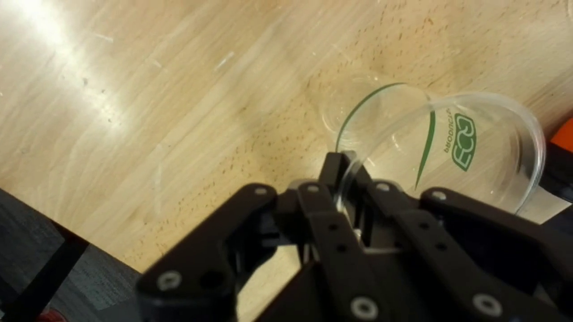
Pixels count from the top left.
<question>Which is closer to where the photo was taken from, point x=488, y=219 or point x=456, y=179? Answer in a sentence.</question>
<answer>Point x=488, y=219 and point x=456, y=179 differ in depth, and the closer of them is point x=488, y=219.</answer>
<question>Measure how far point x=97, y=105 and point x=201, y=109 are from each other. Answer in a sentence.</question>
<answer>The distance separating point x=97, y=105 and point x=201, y=109 is roughly 7.0 centimetres.</answer>
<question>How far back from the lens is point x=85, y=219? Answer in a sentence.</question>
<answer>Point x=85, y=219 has a depth from the camera of 25.9 centimetres.</answer>
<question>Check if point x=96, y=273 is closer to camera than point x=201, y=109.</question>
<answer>no</answer>
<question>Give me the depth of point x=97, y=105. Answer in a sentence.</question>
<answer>The camera is separated from point x=97, y=105 by 22.5 centimetres.</answer>
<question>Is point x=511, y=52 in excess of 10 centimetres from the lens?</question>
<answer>yes</answer>
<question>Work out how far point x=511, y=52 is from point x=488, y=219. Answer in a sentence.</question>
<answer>Measured point to point, point x=511, y=52 and point x=488, y=219 are 17.1 centimetres apart.</answer>
